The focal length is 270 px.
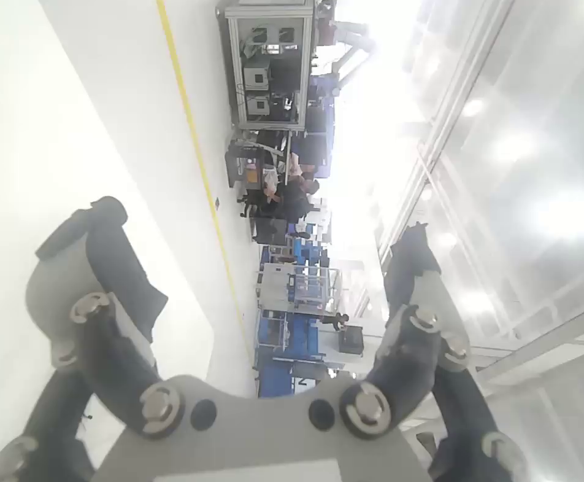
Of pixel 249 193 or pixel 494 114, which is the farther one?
pixel 494 114

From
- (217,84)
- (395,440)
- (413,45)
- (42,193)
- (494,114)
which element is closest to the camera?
(395,440)

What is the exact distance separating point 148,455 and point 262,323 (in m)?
6.515

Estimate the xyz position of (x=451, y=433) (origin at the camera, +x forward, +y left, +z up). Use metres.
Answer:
(0.081, -0.042, -0.050)

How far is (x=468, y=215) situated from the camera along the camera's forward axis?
5.025m

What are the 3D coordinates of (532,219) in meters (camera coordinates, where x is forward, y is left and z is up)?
(3.958, -3.180, 0.322)

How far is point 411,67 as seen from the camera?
5.761 m

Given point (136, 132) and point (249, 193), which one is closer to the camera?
point (136, 132)

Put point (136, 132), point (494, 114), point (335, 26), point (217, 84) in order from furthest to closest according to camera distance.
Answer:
point (494, 114), point (335, 26), point (217, 84), point (136, 132)

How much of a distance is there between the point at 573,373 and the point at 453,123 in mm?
4016

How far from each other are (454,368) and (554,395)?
5361 mm

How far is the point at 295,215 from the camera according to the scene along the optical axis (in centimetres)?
484.1

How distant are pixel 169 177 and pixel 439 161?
5.415 metres

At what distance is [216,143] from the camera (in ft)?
8.961

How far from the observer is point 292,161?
4280 millimetres

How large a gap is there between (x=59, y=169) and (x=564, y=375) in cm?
527.3

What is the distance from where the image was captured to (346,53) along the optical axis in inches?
134.47

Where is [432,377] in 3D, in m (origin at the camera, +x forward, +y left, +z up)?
(0.077, -0.036, -0.034)

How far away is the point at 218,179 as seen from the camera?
2921 mm

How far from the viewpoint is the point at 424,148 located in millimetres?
5540

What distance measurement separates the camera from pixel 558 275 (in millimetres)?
3710

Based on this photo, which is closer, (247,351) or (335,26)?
(335,26)

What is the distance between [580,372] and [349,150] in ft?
14.515
